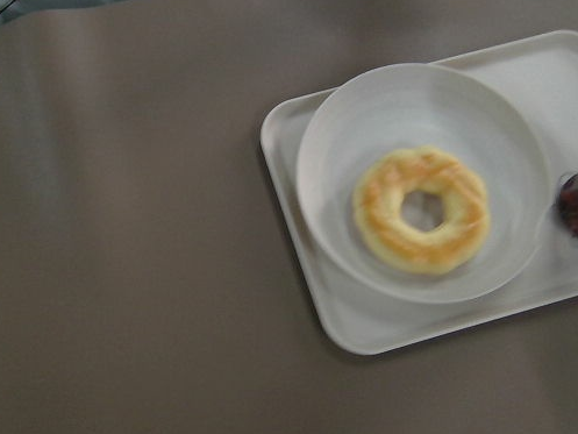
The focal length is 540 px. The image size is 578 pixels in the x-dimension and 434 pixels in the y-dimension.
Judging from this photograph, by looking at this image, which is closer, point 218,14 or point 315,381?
point 315,381

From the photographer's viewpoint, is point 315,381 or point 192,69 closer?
point 315,381

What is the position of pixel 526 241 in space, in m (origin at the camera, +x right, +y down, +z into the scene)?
(0.193, 0.020, 0.450)

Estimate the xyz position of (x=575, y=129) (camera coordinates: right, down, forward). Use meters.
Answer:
(0.243, -0.074, 0.475)

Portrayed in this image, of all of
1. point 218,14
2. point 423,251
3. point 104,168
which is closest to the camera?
point 423,251

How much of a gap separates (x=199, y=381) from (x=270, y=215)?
0.467 ft

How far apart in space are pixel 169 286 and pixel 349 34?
0.27 meters

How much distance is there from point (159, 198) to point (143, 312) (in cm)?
9.4

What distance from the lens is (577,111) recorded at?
0.48 metres

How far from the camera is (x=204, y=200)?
44.6 cm

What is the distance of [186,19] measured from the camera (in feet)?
1.59

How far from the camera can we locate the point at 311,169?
0.45 m

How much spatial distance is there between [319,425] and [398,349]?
85 millimetres

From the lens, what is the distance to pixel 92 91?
46.5 centimetres

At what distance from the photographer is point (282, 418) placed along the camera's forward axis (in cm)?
41.0

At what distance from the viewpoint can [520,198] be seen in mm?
458

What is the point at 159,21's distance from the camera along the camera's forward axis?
0.48 metres

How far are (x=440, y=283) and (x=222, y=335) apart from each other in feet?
0.58

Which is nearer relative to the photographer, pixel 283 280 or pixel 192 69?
pixel 283 280

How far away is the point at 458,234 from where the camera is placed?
1.384ft

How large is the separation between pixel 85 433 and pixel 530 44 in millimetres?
494

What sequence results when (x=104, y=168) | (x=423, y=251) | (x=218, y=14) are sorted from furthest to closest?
(x=218, y=14) → (x=104, y=168) → (x=423, y=251)

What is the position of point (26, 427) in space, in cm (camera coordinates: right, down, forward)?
(-20.1, 16.1, 39.9)
